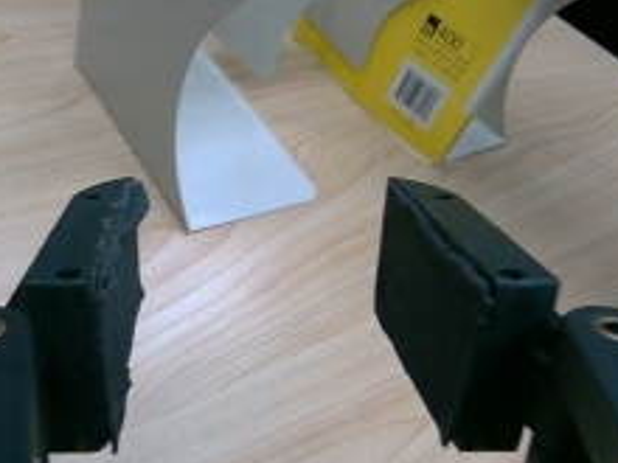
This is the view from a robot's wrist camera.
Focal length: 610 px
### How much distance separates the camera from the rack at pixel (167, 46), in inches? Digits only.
9.9

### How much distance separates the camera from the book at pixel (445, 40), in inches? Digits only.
14.3

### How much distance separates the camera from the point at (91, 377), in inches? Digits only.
3.1

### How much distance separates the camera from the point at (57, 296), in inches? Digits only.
3.0

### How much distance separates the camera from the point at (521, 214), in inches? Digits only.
15.3

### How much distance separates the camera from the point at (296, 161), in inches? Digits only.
13.5

